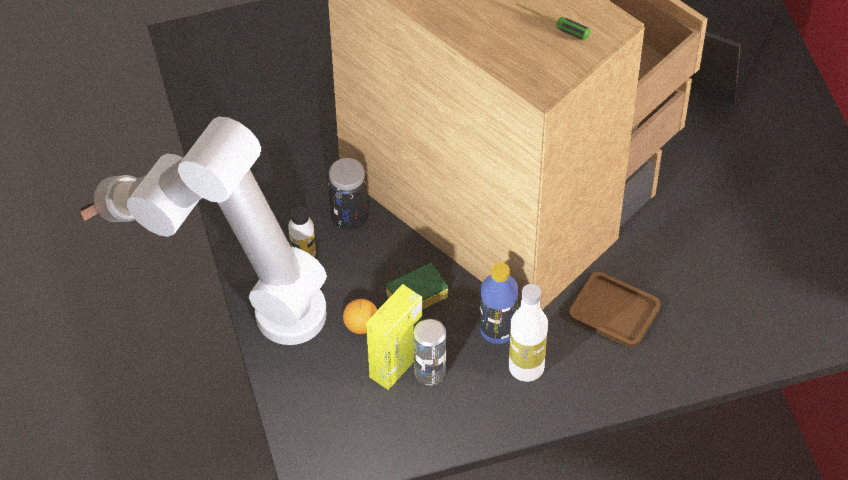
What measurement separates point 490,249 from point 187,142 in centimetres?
64.2

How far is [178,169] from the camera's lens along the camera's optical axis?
320.7 centimetres

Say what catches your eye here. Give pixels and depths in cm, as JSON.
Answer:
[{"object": "jar", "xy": [348, 194], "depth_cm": 351.7}, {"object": "screwdriver", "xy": [563, 24], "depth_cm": 310.4}]

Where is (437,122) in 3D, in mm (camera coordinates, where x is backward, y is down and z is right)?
(-3292, -190, 22)

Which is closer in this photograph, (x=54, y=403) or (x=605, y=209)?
(x=605, y=209)

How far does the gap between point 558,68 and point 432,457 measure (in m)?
0.700

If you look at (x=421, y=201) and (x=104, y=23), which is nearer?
(x=421, y=201)

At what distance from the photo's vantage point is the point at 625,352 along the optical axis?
11.365 ft

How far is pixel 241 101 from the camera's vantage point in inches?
148.74

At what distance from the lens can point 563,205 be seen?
3303 mm

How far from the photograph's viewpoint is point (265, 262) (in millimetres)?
3342

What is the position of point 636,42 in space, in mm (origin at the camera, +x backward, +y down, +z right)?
(-3136, -304, 327)

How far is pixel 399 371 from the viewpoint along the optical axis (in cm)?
342.3

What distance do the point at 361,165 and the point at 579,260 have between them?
0.410 meters

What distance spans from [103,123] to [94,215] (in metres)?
1.485

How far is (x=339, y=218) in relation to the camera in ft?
11.756

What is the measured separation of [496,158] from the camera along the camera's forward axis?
10.586 feet

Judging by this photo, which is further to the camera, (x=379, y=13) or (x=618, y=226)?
(x=618, y=226)
